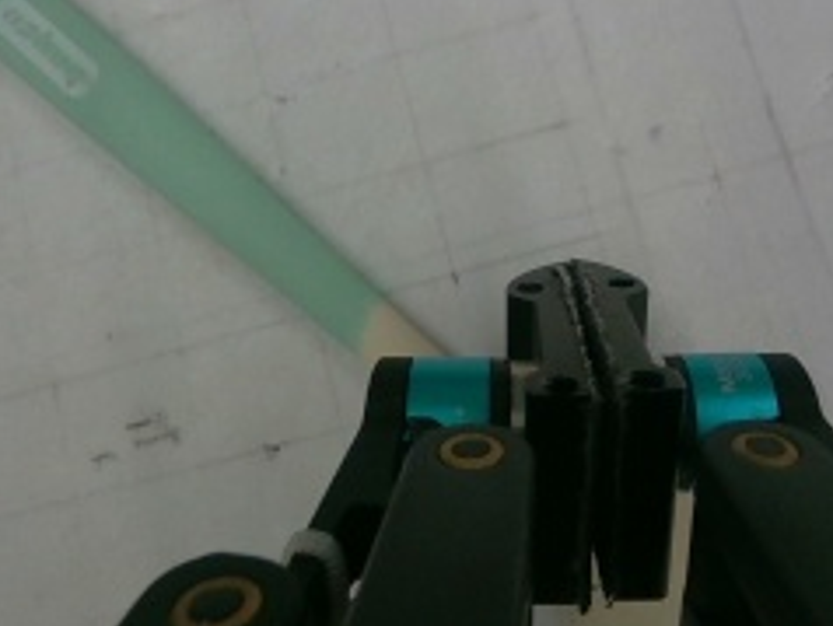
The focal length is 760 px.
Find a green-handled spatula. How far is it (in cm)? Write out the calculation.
Pixel: (148, 148)
Edge pixels: (151, 187), (206, 124)
Apparent size = sqrt((206 - 151)^2 + (187 - 124)^2) = 84 px
Real size: about 1.4 cm
Depth = focal length * real size / apparent size = 760 * 1.4 / 84 = 12.7 cm
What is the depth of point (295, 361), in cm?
12.4
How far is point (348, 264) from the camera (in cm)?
12.2
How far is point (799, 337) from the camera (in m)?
0.116
